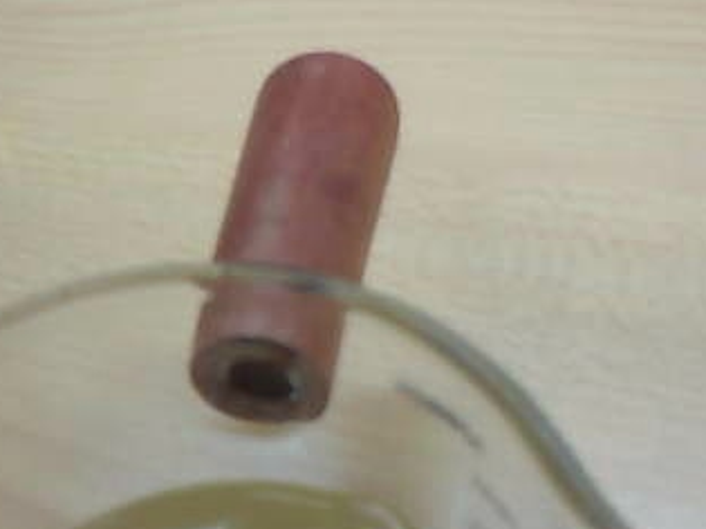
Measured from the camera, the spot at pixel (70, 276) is 17 cm away.
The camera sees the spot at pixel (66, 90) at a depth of 21 cm.
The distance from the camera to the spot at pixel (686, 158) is 17 cm.
